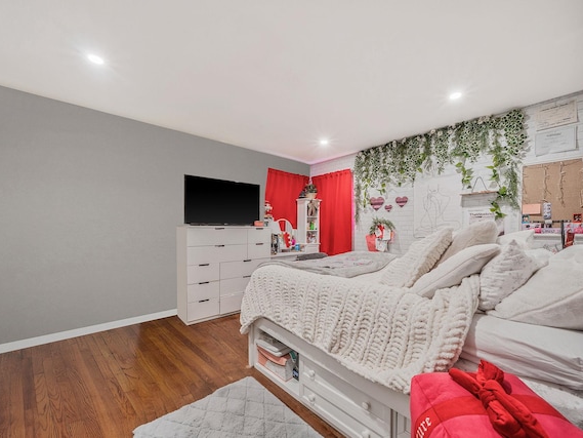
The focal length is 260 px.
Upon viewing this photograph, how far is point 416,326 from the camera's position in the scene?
1079mm

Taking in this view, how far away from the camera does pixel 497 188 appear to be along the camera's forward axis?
9.24ft

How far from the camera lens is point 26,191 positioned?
273cm

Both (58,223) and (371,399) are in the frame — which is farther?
(58,223)

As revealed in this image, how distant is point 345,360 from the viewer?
4.33ft

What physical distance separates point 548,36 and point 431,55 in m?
0.73

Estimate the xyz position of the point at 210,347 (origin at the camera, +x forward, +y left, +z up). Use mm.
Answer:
(2575, 784, -1260)

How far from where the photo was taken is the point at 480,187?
116 inches

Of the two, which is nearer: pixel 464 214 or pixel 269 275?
pixel 269 275

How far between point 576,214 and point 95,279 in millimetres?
5068

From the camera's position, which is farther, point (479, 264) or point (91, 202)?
point (91, 202)

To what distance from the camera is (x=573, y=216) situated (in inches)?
91.3

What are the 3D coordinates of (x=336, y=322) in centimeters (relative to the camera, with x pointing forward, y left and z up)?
(141, -26, -57)

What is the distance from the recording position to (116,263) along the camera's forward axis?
125 inches

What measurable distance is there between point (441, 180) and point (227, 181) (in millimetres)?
2940

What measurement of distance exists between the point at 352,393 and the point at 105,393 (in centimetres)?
177

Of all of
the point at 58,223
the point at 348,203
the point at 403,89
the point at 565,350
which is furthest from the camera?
the point at 348,203

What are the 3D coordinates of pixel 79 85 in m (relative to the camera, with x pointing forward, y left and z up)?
(2.54, 1.98, 1.25)

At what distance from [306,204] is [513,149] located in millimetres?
3021

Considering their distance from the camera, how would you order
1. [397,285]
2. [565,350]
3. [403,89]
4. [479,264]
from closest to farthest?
[565,350], [479,264], [397,285], [403,89]

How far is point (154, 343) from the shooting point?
270cm

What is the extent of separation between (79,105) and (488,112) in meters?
4.56

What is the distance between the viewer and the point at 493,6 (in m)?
1.45
